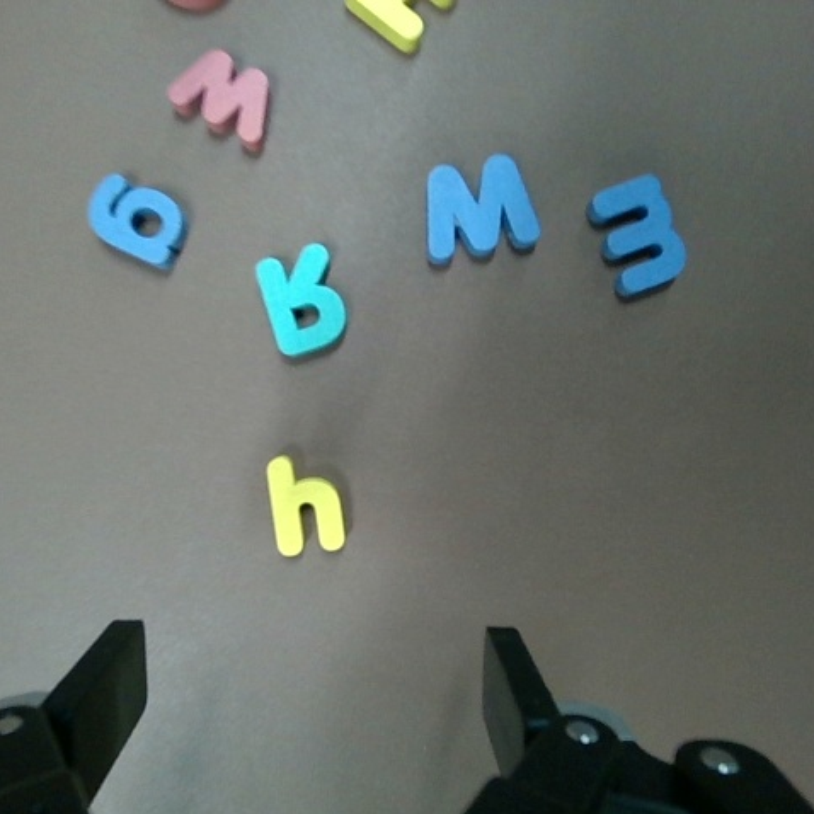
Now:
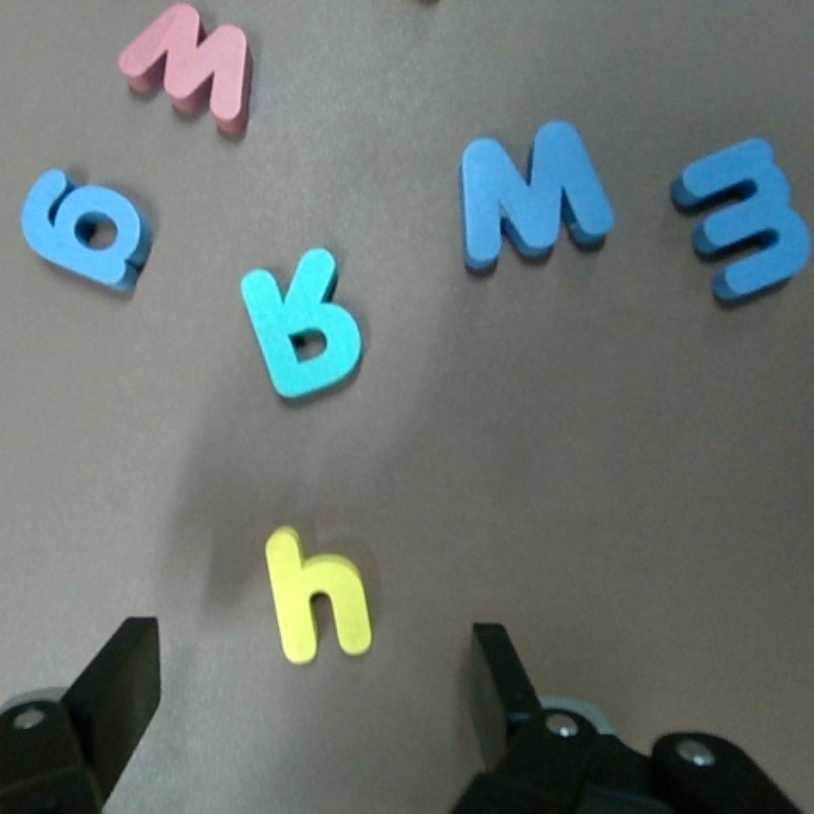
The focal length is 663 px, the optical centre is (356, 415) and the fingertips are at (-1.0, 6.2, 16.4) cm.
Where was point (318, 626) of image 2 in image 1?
[304, 529]
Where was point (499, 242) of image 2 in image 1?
[454, 245]
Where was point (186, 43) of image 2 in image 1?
[220, 80]
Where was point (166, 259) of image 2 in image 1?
[198, 246]
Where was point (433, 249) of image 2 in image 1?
[404, 248]
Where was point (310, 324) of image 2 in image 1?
[307, 301]
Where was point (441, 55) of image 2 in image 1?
[416, 98]
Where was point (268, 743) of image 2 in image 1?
[263, 618]
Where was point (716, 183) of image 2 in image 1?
[618, 207]
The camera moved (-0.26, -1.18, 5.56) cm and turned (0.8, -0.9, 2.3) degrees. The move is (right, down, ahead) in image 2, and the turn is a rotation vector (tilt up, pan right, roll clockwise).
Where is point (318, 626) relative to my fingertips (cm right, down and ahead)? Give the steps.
Match in image 1: (304, 529)
Lens distortion: small
Without the rotation = (304, 529) rotated by (-0.8, 0.9, -2.3) degrees = (319, 540)
Disparity in y = 540 - 626 = -86 px
Pixels from centre = 540 - 415 = 125 px
Depth = (focal length * move down - pixels from centre * move ahead) / disparity = (663 * (-1.18) - 125 * 5.56) / (-86) = (-782.34 - 695) / (-86) = -1477.34 / (-86) = 17.2 cm
Right of the camera = (x - centre x) * depth / focal length = (318 - 356) * 17.2 / 663 = -1.0 cm
Down from the camera = (y - centre y) * depth / focal length = (626 - 415) * 17.2 / 663 = 5.5 cm
From the fingertips = (right, down, depth) - fingertips = (-1.0, 5.5, 17.2) - (-1.0, 6.2, 16.4) = (0.0, -0.7, 0.8) cm
Would closing now pinch that exact spot? maybe
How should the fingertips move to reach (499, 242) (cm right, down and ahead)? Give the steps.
Match in image 1: (454, 245)
Lens distortion: small
Without the rotation = (454, 245) rotated by (-0.8, 0.9, -2.3) degrees = (458, 250)
Disparity in x = 458 - 499 = -41 px
Pixels from centre = 458 - 356 = 102 px
Depth = (focal length * move right - pixels from centre * move ahead) / disparity = (663 * (-0.26) - 102 * 5.56) / (-41) = (-172.38 - 567.12) / (-41) = -739.5 / (-41) = 18.0 cm
Right of the camera = (x - centre x) * depth / focal length = (499 - 356) * 18.0 / 663 = 3.9 cm
Down from the camera = (y - centre y) * depth / focal length = (242 - 415) * 18.0 / 663 = -4.7 cm
From the fingertips = (right, down, depth) - fingertips = (3.9, -4.7, 18.0) - (-1.0, 6.2, 16.4) = (4.9, -10.9, 1.6) cm
Would closing now pinch that exact spot? no
